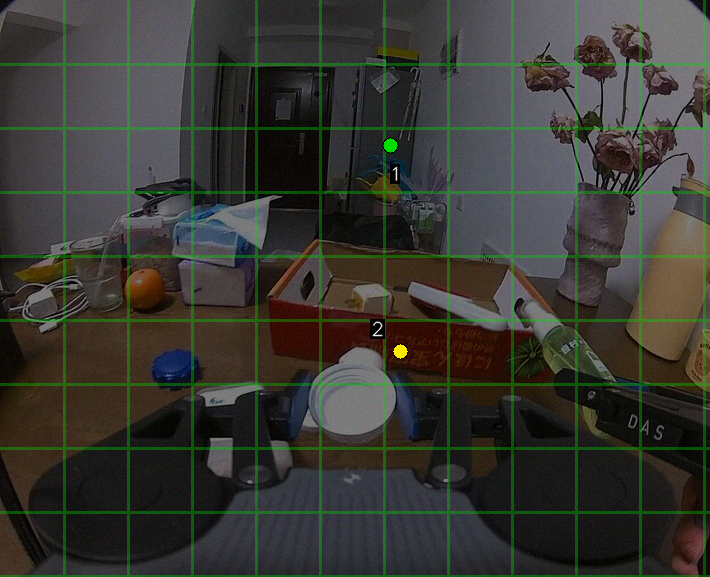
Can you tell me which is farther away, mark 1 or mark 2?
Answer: Mark 1
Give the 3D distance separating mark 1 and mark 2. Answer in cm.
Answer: 283 centimeters
